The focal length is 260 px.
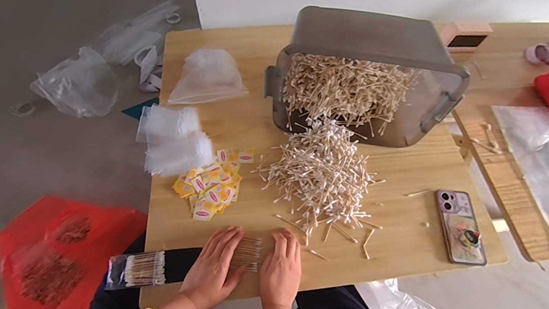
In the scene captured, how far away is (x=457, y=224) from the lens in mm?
573

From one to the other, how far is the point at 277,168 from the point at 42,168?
4.958ft

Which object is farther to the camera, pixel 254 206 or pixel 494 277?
pixel 494 277

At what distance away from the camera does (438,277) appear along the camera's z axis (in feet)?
3.432

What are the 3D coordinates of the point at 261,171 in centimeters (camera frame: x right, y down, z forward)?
(-3.3, 4.1, 62.4)

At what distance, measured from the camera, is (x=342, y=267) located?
53.6cm

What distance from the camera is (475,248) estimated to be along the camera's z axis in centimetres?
54.5

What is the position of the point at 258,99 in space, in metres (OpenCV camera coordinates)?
(-0.045, -0.161, 0.747)

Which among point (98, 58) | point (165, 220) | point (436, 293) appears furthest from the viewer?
point (98, 58)

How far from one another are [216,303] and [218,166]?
289 mm

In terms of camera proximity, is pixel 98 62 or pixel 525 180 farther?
pixel 98 62

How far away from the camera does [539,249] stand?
57.4 centimetres

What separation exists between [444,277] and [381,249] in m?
0.732

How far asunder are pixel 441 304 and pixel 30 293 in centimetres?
141.2

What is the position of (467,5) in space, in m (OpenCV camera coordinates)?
(0.735, -0.569, 0.972)

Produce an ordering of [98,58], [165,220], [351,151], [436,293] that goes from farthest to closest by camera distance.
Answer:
[98,58] > [436,293] > [351,151] > [165,220]

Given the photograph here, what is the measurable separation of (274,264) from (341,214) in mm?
184

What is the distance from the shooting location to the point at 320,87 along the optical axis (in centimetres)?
60.6

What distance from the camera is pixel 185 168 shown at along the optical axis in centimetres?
61.0

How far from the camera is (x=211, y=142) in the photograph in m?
0.643

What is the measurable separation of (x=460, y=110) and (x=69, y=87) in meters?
1.460

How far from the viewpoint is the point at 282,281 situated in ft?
1.559
